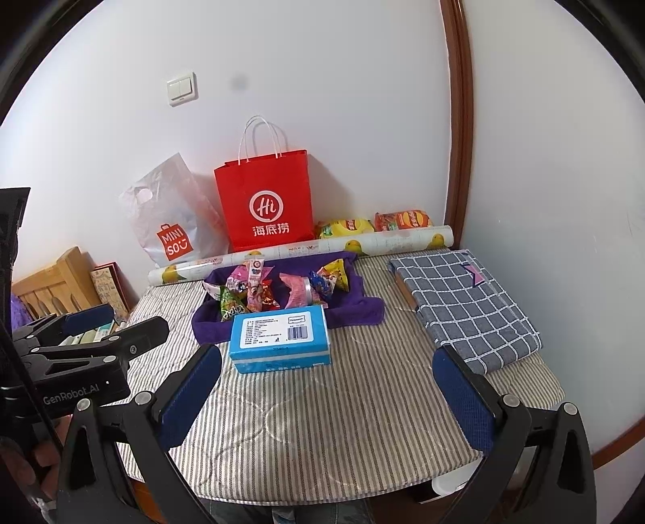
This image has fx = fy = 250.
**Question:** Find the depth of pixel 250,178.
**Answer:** 21.3 inches.

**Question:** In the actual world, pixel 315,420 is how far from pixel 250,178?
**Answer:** 20.4 inches.

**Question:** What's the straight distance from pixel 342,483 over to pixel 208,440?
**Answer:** 7.8 inches.

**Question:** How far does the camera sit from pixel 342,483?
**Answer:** 9.0 inches.

